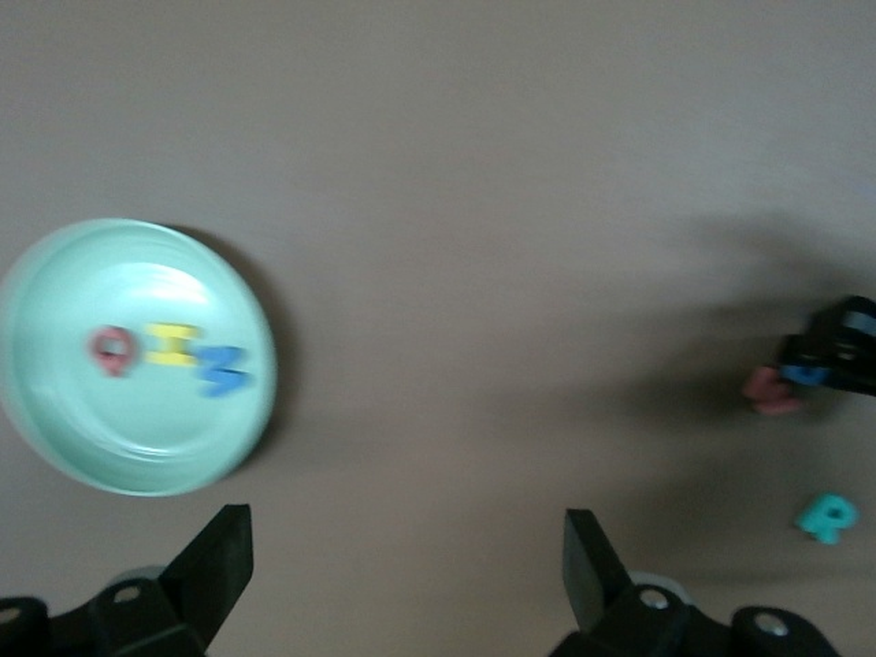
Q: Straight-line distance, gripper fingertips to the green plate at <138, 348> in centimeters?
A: 31.9 cm away.
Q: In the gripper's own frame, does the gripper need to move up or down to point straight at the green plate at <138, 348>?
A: Shift up.
